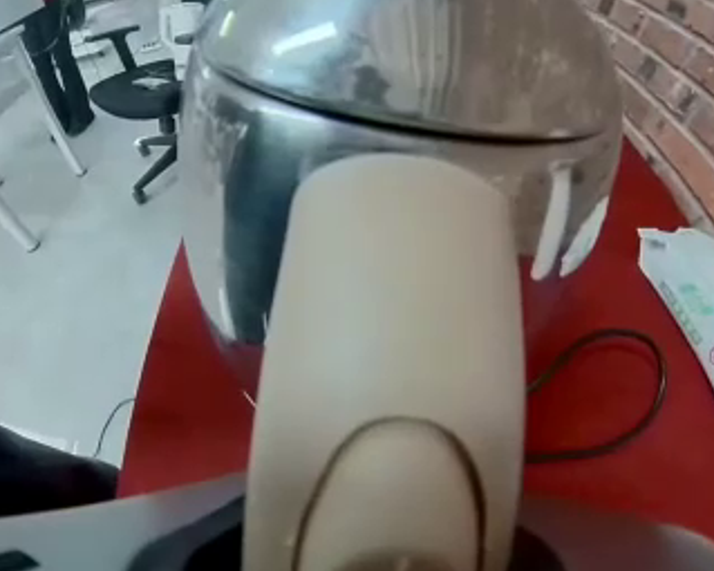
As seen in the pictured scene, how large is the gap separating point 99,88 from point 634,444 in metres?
1.744

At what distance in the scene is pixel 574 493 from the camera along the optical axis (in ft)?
0.585

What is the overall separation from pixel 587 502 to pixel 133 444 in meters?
0.301

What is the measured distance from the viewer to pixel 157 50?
226.5 centimetres

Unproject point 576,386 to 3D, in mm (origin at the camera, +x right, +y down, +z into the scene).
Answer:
(164, 74, 221)

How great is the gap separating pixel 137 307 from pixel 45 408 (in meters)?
0.464

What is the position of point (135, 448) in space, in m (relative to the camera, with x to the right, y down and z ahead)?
(-0.142, 0.104, 0.179)

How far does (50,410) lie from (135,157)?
4.147 feet

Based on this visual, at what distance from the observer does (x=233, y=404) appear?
8.02 inches

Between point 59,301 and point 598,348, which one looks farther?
point 59,301

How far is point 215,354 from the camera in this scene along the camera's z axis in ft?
0.728

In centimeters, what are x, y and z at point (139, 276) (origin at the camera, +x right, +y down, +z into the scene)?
(-79.4, -3.6, 110.4)

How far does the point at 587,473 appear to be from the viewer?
18.6cm

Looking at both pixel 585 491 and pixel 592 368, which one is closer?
pixel 585 491

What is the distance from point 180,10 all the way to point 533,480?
1.738 m

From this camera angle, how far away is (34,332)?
37.43 inches

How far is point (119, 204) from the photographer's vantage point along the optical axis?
4.265 feet

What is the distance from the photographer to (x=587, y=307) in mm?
261

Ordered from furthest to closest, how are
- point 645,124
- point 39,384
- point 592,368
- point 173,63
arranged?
point 173,63 → point 39,384 → point 645,124 → point 592,368

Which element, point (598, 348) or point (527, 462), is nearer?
point (527, 462)

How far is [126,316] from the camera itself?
1015mm

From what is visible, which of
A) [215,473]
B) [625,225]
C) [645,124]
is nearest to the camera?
[215,473]

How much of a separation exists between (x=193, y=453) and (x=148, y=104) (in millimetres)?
1215
